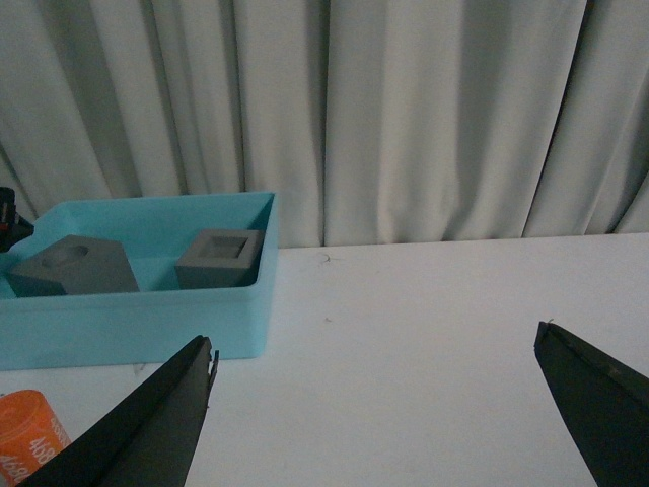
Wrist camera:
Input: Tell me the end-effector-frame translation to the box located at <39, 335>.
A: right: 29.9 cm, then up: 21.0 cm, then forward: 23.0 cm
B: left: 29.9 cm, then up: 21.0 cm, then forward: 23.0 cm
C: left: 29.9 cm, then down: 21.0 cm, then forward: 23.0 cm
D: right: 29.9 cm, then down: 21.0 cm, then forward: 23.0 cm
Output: C
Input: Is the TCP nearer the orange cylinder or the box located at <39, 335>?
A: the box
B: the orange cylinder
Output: B
